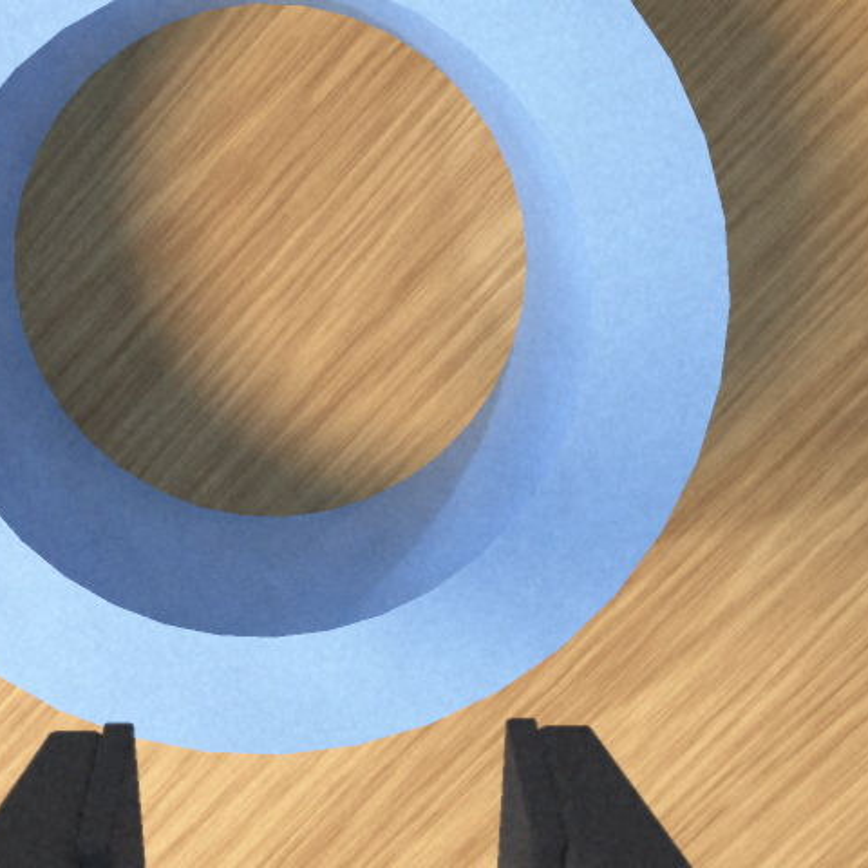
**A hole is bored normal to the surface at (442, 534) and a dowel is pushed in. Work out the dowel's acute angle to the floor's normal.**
90 degrees.

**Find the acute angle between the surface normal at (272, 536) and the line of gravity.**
90 degrees.

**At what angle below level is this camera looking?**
75 degrees.

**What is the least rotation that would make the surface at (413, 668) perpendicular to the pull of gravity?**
0 degrees.

